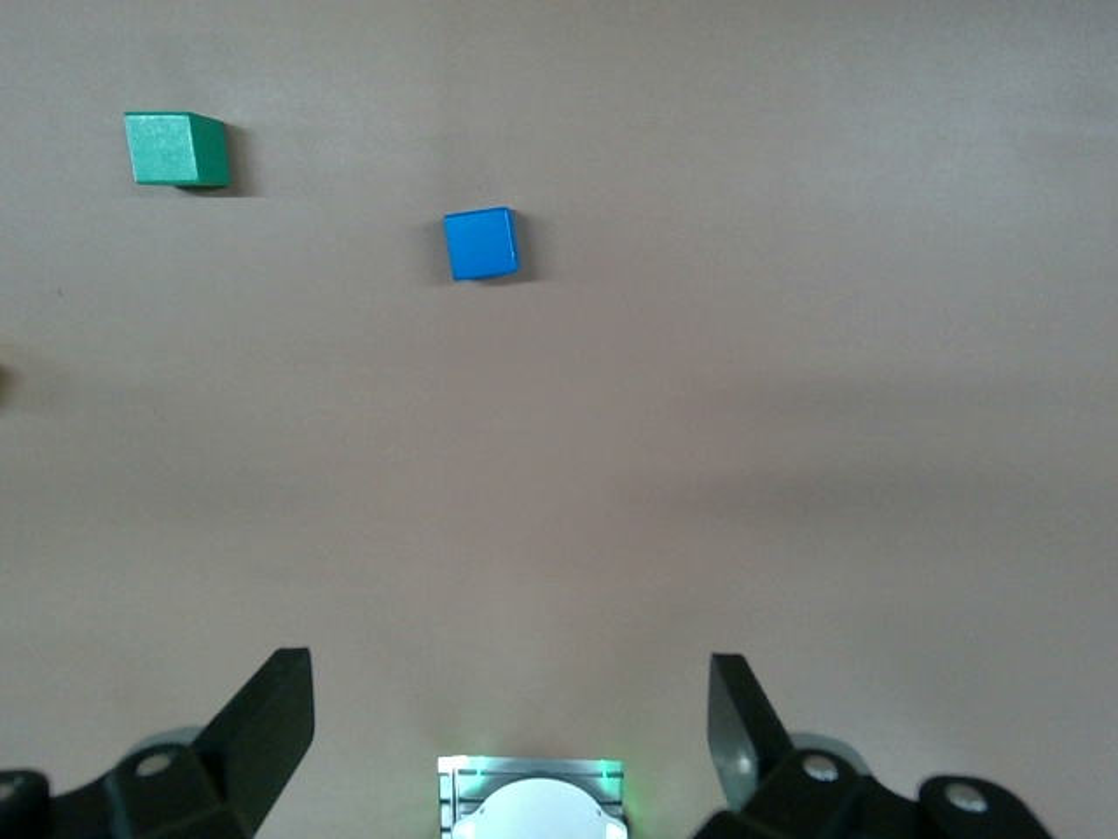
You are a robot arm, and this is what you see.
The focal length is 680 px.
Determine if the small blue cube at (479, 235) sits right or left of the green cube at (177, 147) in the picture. right
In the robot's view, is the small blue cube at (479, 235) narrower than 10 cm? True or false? True
